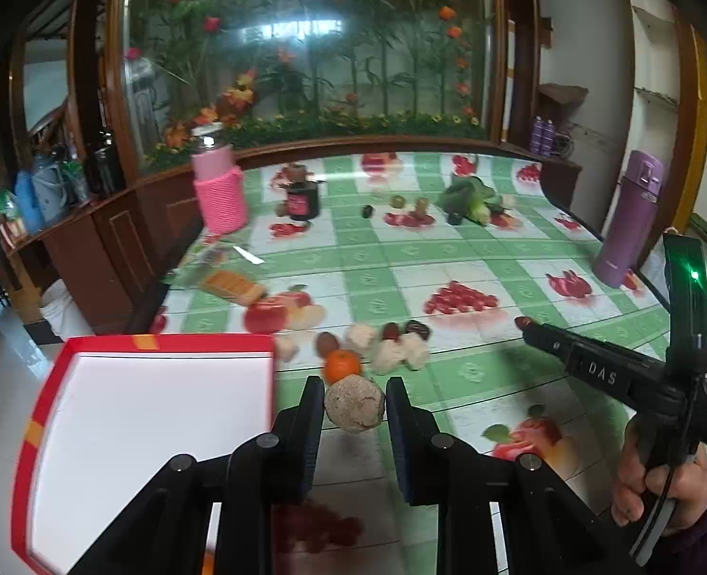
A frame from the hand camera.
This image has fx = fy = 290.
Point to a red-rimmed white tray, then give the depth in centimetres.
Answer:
(158, 416), 19 cm
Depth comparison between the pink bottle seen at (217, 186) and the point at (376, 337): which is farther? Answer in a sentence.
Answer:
It would be the pink bottle seen at (217, 186).
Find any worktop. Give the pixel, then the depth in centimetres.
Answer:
(453, 272), 36 cm
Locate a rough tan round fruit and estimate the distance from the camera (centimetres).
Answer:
(354, 404), 11 cm
